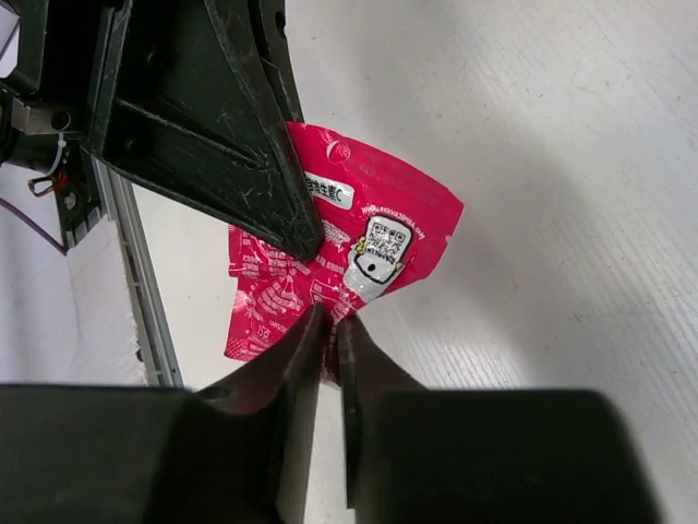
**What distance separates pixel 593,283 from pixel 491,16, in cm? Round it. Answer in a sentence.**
Pixel 593,283 and pixel 491,16 sit about 17 centimetres from each other.

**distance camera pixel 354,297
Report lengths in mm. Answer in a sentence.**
From the lens, pixel 354,297 is about 142 millimetres away.

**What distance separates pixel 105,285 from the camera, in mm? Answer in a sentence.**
From the lens, pixel 105,285 is about 450 millimetres away.

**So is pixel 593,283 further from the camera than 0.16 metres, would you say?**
yes

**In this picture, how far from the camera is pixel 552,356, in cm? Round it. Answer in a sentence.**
Seen from the camera, pixel 552,356 lies at a depth of 22 centimetres.

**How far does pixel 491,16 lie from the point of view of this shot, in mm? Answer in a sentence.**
From the lens, pixel 491,16 is about 254 millimetres away.

